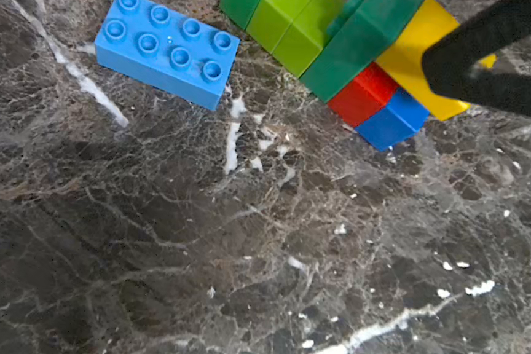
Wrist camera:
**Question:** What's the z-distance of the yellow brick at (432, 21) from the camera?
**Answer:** 0.17 meters or so.

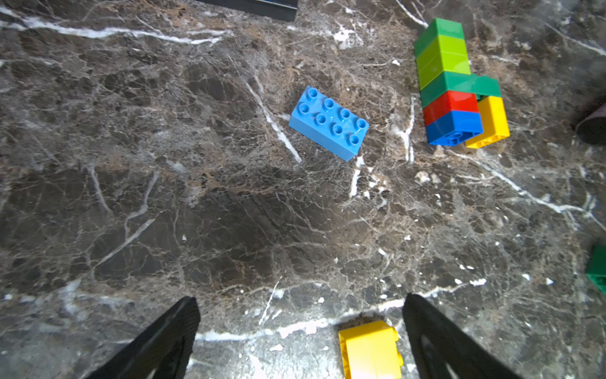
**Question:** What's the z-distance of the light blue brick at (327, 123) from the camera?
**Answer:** 0.18 meters or so.

